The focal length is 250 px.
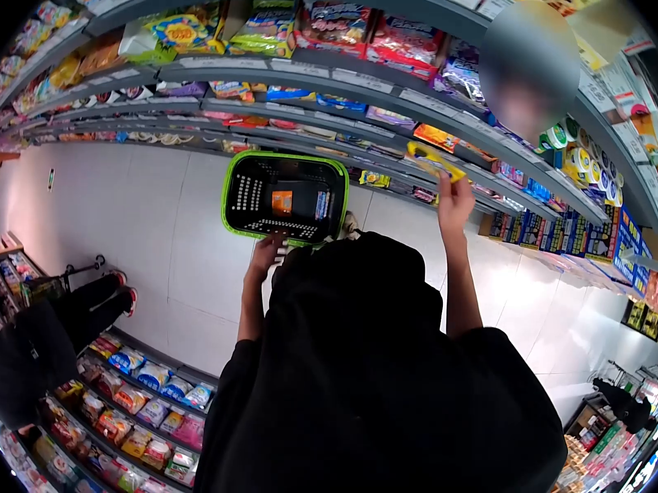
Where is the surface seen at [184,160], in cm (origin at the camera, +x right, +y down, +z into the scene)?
(-93.0, -56.6, 137.7)

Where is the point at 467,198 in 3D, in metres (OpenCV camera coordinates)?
(0.259, -0.093, 0.419)

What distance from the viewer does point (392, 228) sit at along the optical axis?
1.460 m

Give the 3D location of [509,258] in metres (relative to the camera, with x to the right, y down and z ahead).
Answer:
(1.298, 0.069, 1.488)

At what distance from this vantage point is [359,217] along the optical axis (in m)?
1.441

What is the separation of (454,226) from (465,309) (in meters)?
0.158

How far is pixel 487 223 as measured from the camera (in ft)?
4.186

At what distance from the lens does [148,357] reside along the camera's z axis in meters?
1.516

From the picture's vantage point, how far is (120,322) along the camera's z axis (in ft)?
5.095

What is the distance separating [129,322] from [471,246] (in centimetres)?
270.9

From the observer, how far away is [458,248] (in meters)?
0.434

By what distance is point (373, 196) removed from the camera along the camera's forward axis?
143.9cm

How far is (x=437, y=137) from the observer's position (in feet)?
1.884

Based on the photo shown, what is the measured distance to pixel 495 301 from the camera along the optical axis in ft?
5.498

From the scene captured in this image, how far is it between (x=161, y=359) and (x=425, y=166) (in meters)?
2.118

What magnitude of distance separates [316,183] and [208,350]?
1297 mm
